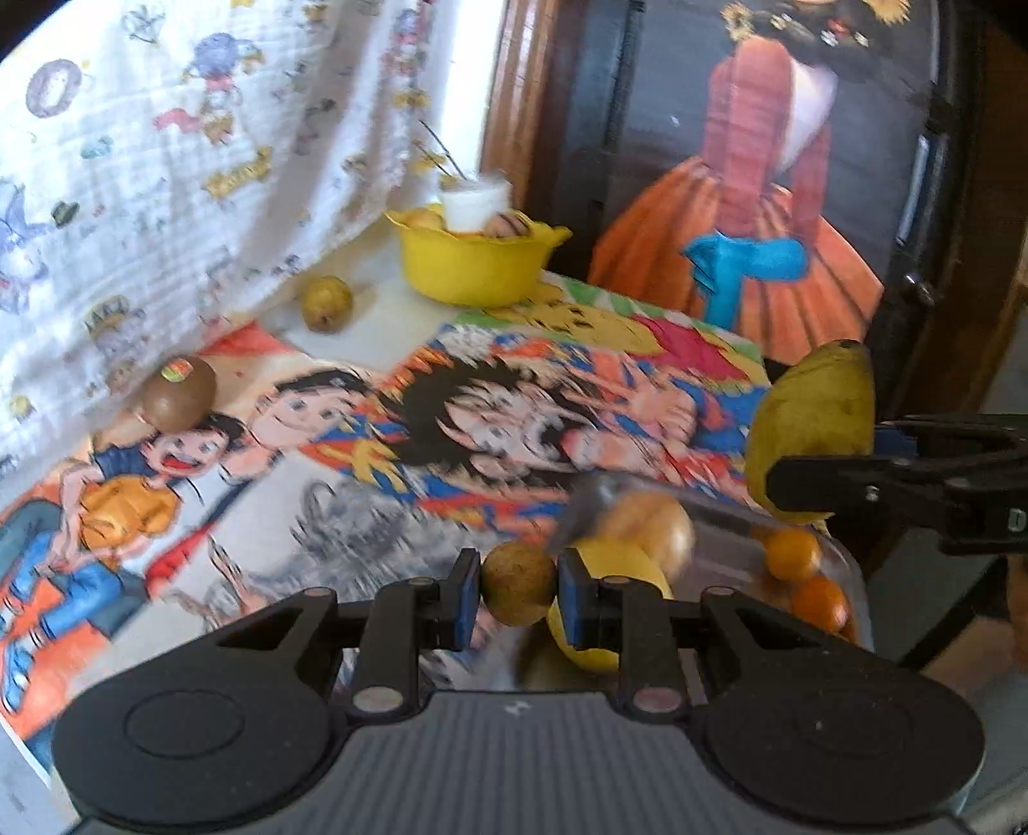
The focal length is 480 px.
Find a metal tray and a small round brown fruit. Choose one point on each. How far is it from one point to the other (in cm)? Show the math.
Metal tray: pixel (842, 566), depth: about 25.5 cm
Small round brown fruit: pixel (518, 593), depth: about 13.3 cm
Gap across the image: about 21.8 cm
Depth gap = 25.5 - 13.3 = 12.2 cm
Total distance = sqrt(gap across the image^2 + depth gap^2) = sqrt(21.8^2 + 12.2^2) = 25.0 cm
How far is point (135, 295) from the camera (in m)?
0.216
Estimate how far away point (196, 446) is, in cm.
27.6
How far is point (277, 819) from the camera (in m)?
0.035
